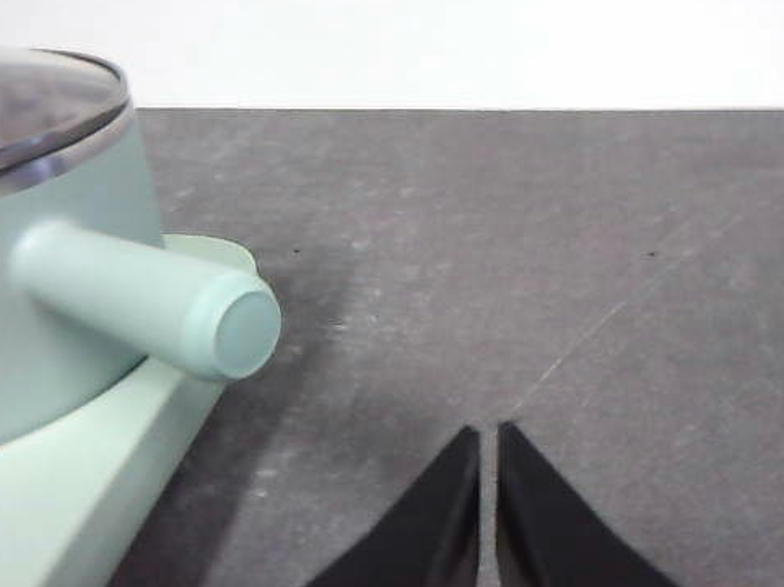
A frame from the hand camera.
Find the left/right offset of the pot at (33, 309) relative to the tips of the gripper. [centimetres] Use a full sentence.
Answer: The side offset from the fingertips to the pot at (33, 309) works out to 14.2 cm left.
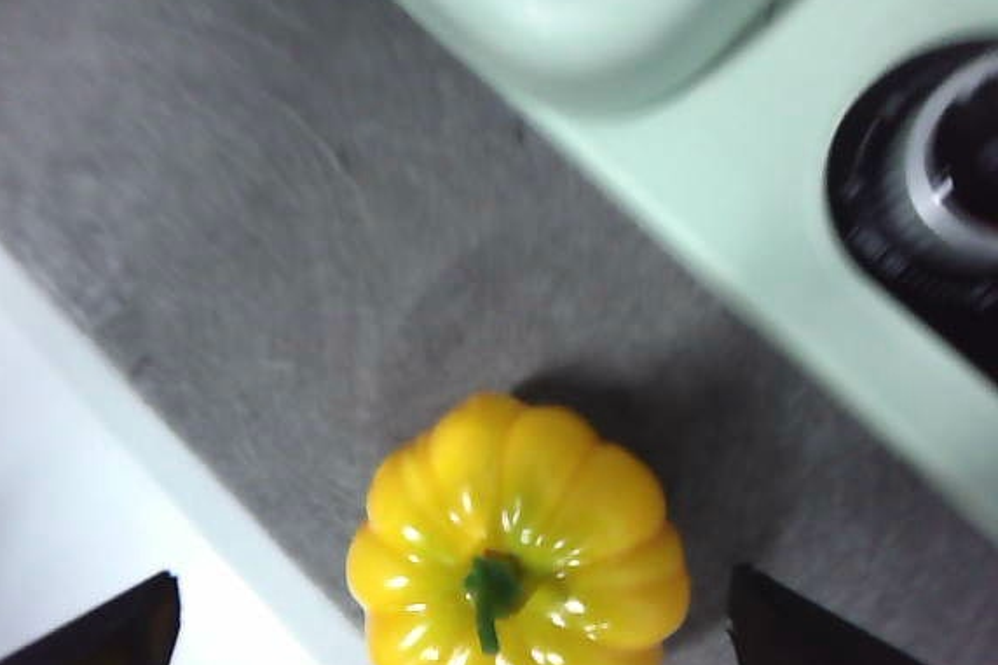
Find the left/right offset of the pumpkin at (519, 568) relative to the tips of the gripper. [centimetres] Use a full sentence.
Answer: The side offset from the fingertips to the pumpkin at (519, 568) works out to 1.4 cm right.
